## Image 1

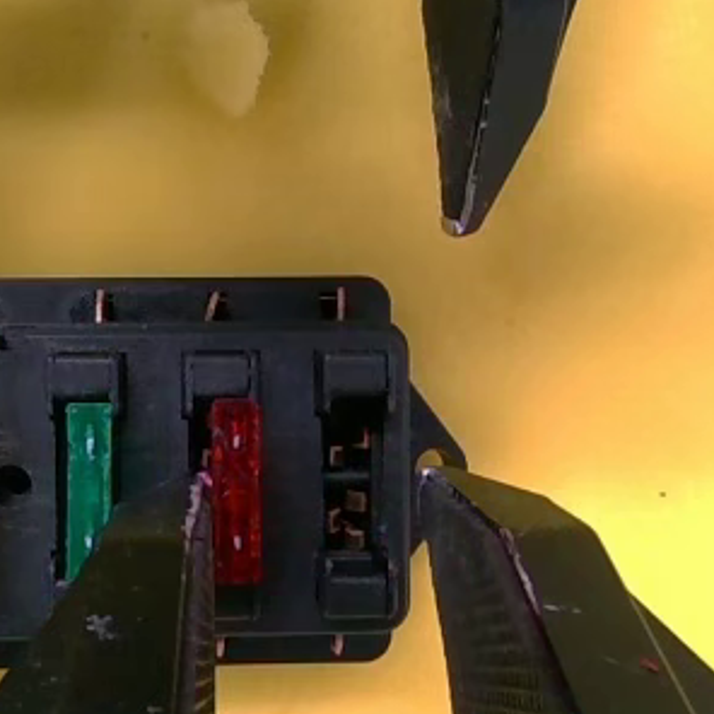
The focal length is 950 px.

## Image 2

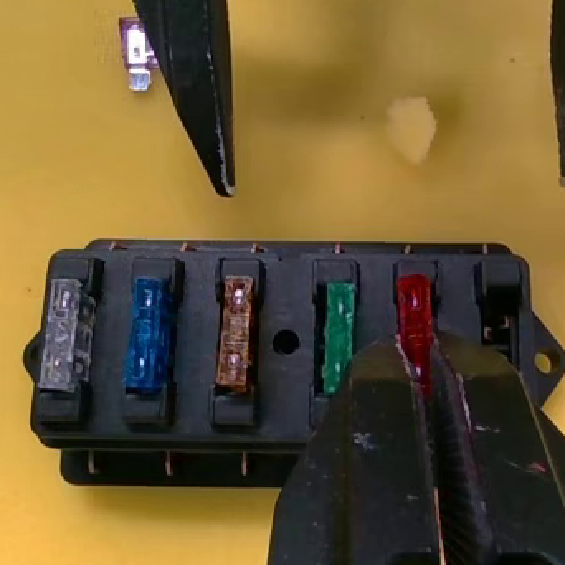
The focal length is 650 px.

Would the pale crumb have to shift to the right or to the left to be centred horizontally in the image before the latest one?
Right
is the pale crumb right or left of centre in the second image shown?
Right
